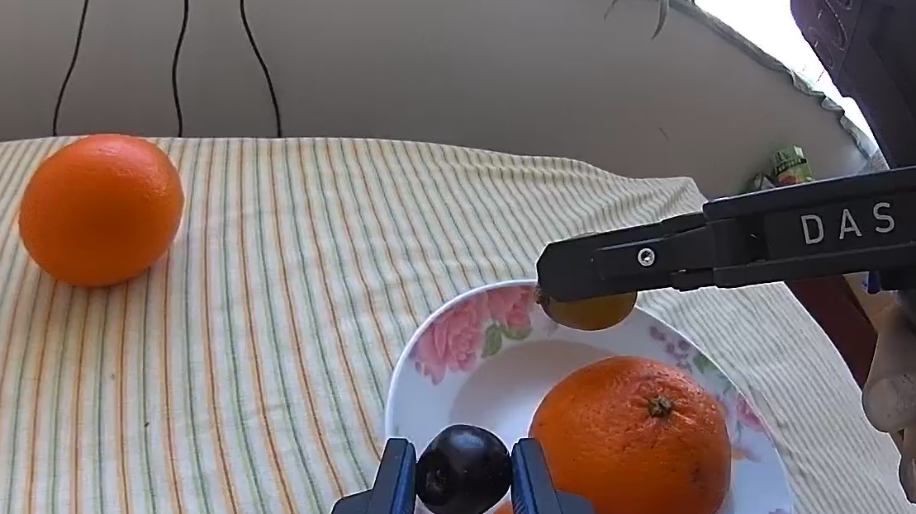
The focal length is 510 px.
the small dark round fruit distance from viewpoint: 0.104 m
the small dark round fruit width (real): 0.020 m
